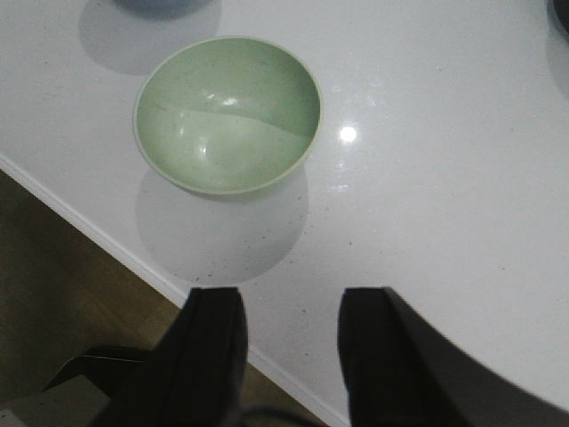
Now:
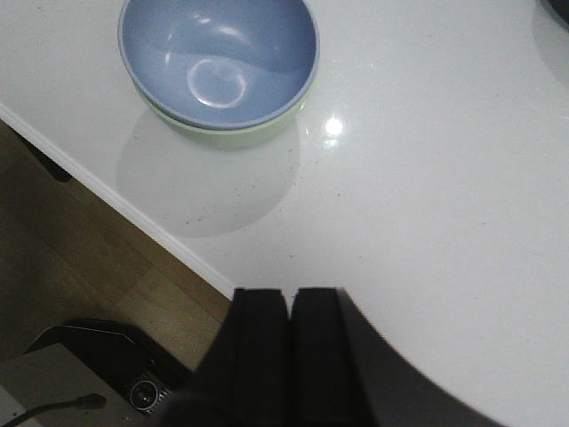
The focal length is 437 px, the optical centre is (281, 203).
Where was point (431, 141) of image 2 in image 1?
[442, 182]
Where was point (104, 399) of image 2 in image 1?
out of view
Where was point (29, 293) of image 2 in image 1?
[52, 322]
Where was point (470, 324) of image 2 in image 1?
hidden
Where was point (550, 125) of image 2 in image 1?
[566, 159]
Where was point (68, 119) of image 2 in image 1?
[78, 177]
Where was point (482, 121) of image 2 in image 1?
[494, 158]
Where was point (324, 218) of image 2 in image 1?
[335, 268]
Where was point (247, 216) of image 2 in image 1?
[258, 269]
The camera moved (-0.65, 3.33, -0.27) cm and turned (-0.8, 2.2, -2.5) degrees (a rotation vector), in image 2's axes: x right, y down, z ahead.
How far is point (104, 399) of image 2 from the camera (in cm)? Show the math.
Same point in image 1: out of view, so can't triangulate
Depth by eye ≈ 74.3 cm
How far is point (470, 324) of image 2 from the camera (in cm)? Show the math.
Same point in image 1: hidden, so can't triangulate
Depth by eye ≈ 30.2 cm
